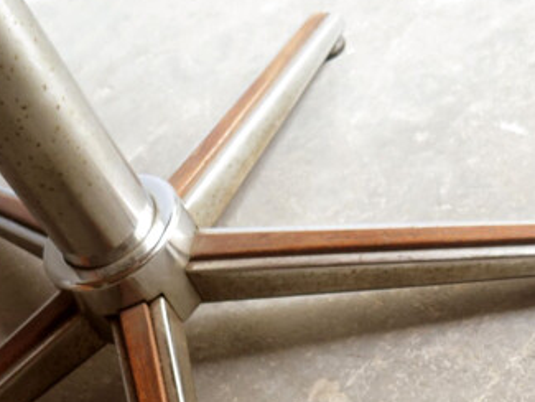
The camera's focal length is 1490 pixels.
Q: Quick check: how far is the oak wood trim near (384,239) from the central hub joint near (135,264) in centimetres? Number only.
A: 17.0
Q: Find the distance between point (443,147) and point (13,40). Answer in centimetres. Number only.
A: 39.4
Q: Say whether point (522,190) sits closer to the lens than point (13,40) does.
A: no
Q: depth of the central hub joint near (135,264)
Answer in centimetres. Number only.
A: 100.0
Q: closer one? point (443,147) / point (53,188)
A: point (53,188)
